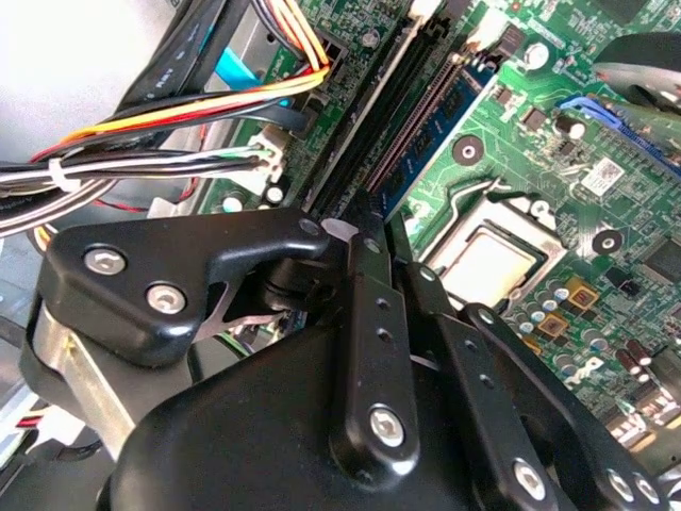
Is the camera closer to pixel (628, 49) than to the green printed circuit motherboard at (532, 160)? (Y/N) Y.
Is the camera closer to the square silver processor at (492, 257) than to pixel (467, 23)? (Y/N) N.
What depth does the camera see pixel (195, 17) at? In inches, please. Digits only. 4
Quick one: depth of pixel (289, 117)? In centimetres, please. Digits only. 13
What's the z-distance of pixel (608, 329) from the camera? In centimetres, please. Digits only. 20
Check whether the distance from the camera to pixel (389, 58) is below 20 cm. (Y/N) Y.
